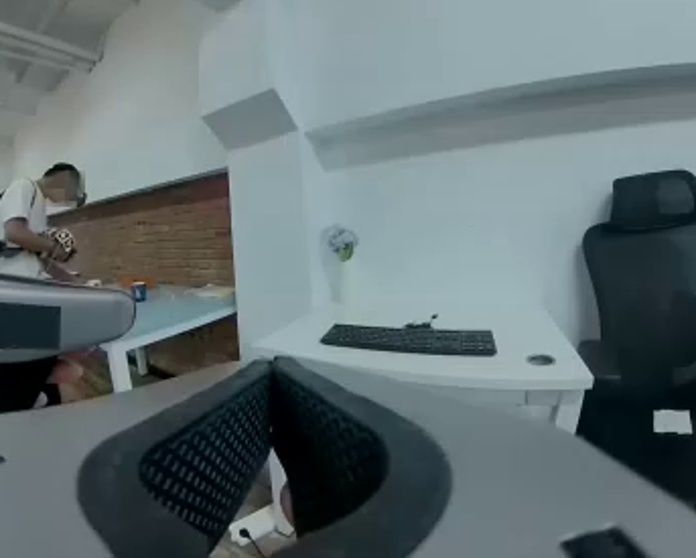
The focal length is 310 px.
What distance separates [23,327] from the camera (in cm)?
8.4

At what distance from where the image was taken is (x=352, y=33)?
0.994 m

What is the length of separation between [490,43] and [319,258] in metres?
1.038

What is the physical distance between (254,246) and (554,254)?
1.185 meters

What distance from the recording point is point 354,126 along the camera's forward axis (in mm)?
1154

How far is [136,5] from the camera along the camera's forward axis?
4.876 ft

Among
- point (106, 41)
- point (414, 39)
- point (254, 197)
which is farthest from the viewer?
point (106, 41)

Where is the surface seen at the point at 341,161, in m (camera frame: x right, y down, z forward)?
(-0.015, -0.511, 1.283)

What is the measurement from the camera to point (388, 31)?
3.119 feet

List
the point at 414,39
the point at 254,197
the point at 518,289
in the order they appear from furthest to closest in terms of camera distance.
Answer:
the point at 254,197, the point at 518,289, the point at 414,39

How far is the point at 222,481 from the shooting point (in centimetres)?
8.6

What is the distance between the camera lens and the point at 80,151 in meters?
1.981

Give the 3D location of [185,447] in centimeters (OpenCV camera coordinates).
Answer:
(-4.0, 4.6, 7.2)

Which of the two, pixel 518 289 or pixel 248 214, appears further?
pixel 248 214

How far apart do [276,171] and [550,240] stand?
109.2 centimetres

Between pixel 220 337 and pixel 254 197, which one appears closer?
pixel 254 197

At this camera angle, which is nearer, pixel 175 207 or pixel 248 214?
pixel 248 214

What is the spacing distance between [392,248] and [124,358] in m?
1.135

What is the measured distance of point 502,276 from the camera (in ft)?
3.772

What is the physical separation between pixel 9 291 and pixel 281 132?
4.083 ft

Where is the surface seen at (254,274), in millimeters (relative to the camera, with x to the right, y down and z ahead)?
(-407, -9, 1319)

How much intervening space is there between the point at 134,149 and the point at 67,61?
5.275ft

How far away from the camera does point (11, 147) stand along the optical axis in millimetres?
2869
